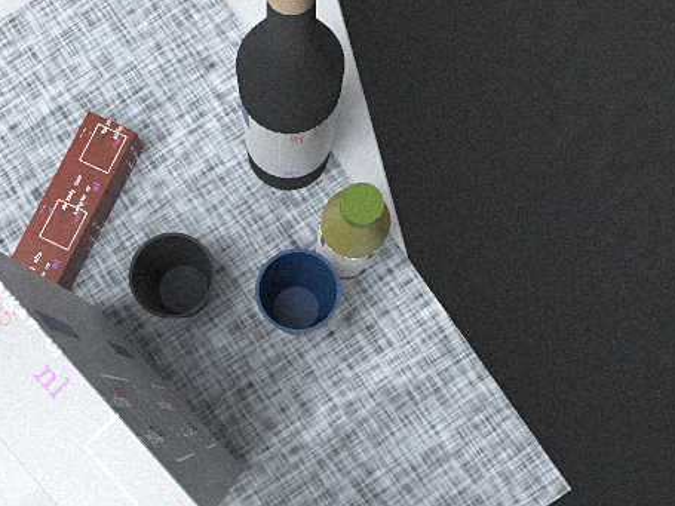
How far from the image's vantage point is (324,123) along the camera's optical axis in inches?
23.76

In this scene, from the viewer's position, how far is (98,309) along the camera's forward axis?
702 millimetres

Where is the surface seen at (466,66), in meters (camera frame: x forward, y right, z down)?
(1.594, 0.241, -0.355)

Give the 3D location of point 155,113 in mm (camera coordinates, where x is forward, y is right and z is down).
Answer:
(748, -171, -131)

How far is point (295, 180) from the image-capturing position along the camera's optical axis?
712 millimetres

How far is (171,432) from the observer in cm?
48.1

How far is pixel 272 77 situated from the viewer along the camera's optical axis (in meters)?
0.533

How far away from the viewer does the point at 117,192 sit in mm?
721

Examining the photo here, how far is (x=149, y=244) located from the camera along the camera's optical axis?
2.109 feet

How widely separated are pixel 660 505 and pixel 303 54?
4.067 feet

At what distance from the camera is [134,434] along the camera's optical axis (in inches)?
14.62
